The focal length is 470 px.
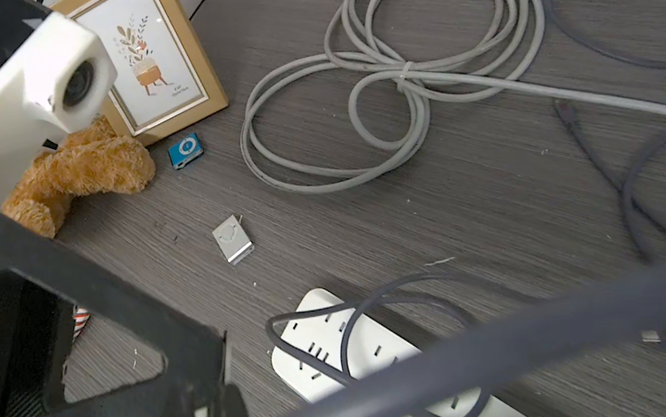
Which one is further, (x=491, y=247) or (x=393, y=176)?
(x=393, y=176)

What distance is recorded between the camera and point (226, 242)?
18.43 inches

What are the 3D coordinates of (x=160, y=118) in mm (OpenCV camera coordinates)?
(-212, -102, 544)

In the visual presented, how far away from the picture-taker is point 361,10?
22.32 inches

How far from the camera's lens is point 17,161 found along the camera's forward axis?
0.152 meters

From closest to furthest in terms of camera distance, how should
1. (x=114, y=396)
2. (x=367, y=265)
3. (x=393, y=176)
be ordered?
(x=114, y=396)
(x=367, y=265)
(x=393, y=176)

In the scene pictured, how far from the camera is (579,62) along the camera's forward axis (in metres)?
0.477

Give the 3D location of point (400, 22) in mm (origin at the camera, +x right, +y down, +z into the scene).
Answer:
(72, -196, 548)

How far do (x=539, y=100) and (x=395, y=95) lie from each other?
0.121 m

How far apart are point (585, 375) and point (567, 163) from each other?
0.495ft

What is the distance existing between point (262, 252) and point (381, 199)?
121 mm

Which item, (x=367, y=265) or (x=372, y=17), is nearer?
(x=367, y=265)

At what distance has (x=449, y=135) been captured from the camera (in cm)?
47.5

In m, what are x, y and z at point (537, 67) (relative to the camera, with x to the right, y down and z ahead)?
(0.179, -0.125, 0.484)

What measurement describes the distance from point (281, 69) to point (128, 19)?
18.6 centimetres

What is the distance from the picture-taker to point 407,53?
525 mm

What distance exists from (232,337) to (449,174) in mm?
237

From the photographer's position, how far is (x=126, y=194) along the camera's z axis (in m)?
0.539

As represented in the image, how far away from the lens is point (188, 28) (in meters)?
0.495

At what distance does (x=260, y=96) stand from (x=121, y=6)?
0.611 ft

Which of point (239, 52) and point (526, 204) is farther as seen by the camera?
point (239, 52)

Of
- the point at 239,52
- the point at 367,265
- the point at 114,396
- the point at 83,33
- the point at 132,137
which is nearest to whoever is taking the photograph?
the point at 114,396

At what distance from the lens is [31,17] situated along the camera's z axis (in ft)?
0.461
